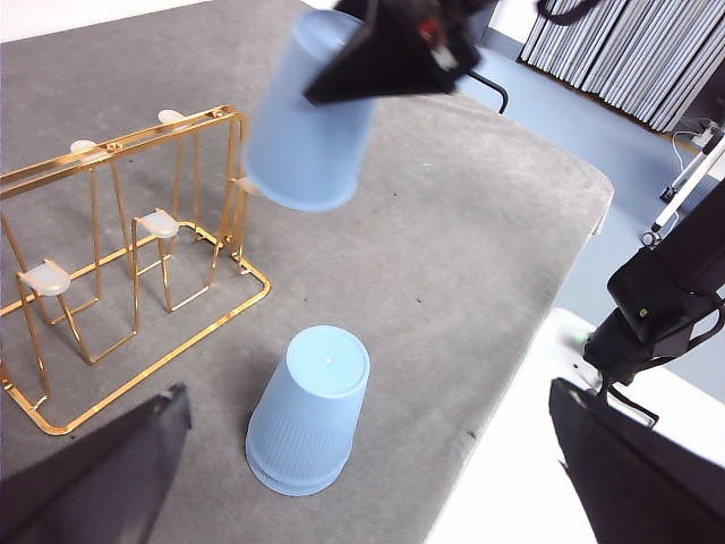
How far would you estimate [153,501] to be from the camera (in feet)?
0.348

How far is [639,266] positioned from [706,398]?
216 millimetres

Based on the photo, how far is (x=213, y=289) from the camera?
51.6cm

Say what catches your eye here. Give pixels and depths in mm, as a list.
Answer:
- stand [160,224]: 357 mm
- lifted cup [305,115]: 305 mm

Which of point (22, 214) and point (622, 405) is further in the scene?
point (622, 405)

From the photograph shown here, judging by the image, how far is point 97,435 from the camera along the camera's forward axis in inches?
3.79

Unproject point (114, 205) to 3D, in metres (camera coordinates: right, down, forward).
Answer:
(-0.277, -0.072, 0.558)

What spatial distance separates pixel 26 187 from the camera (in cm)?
31.4

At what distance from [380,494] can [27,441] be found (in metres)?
0.268

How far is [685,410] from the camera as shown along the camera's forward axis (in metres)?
0.571

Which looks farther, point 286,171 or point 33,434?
point 33,434

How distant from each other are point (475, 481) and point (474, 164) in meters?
0.521

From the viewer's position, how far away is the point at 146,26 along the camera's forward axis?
2.759 ft

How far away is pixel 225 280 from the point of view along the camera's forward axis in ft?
1.733

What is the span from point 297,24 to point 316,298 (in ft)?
1.010

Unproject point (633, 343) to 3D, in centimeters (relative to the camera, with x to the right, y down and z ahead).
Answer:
(26.6, 7.3, 52.5)

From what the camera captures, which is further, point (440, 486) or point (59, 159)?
point (440, 486)

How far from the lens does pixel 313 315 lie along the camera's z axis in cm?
52.9
